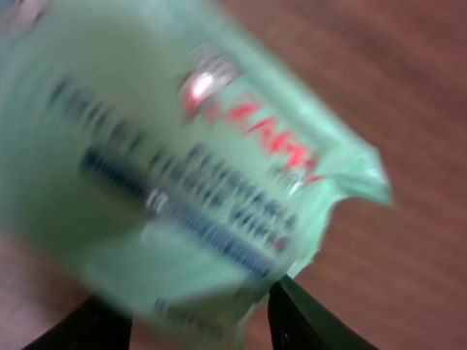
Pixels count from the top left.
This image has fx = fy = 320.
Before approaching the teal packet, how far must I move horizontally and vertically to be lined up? Shift 1.0 inches left and 1.8 inches up.
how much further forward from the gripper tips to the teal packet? 0.5 inches in the pointing direction.
